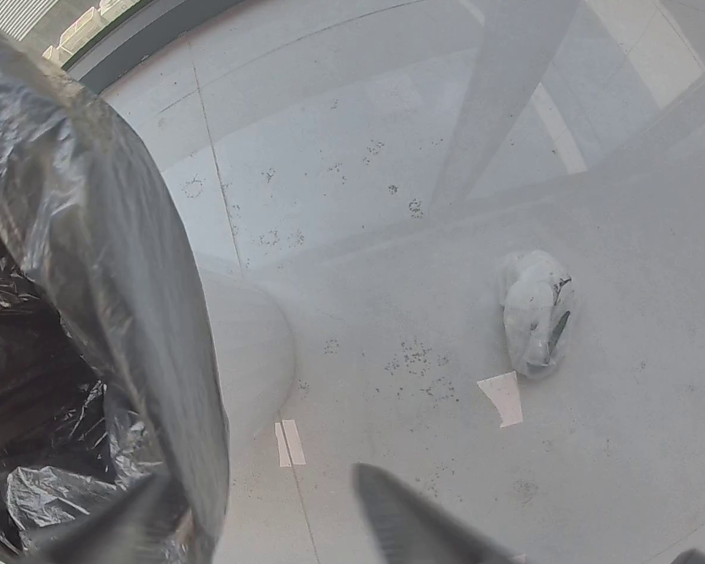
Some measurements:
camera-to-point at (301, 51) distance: 351mm
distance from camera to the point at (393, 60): 337mm
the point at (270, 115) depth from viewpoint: 346mm
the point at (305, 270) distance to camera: 323mm
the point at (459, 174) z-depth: 318mm
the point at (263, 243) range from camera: 331mm
